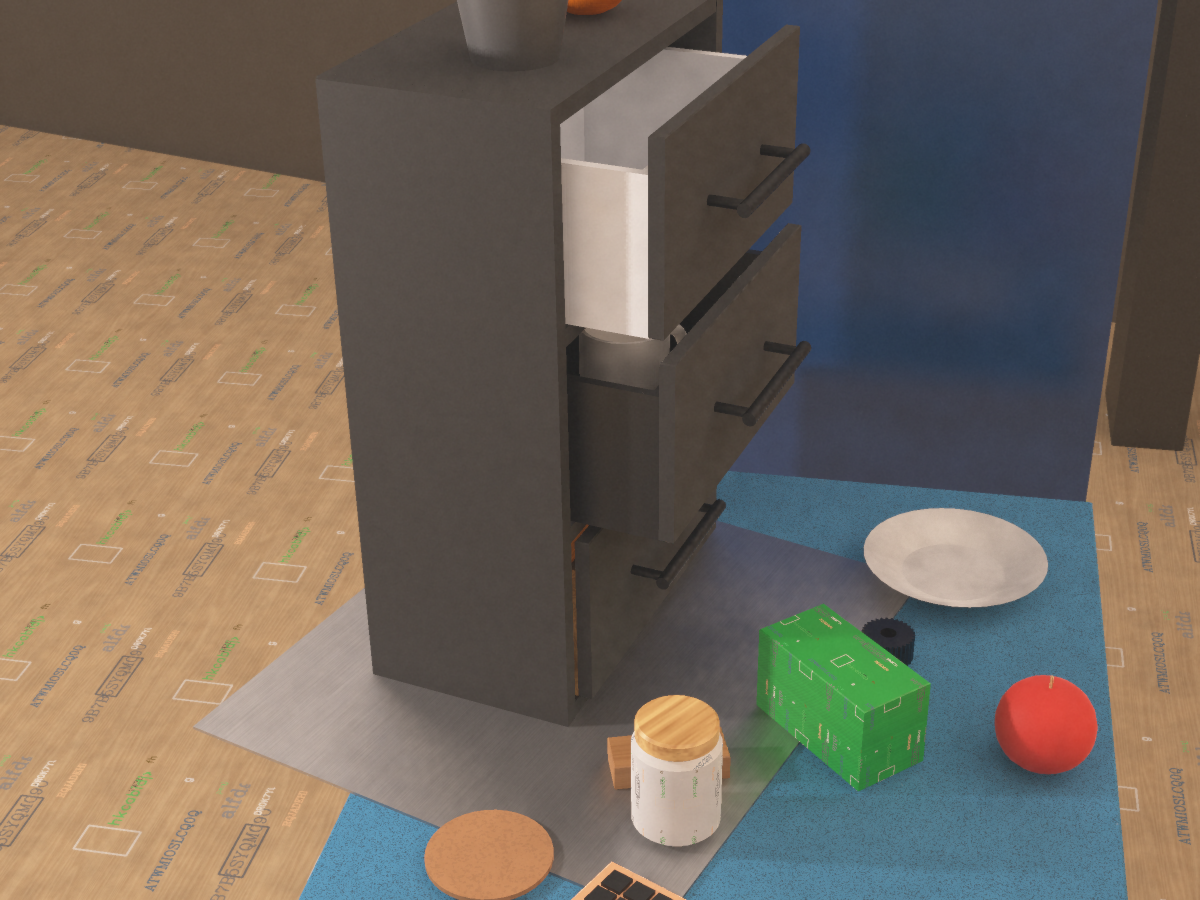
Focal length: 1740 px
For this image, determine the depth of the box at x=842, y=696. ~1.28 m
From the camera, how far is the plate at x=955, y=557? ~1.57 m
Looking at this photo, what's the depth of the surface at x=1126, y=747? ~2.82 m
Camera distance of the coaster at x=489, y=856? ~1.24 m
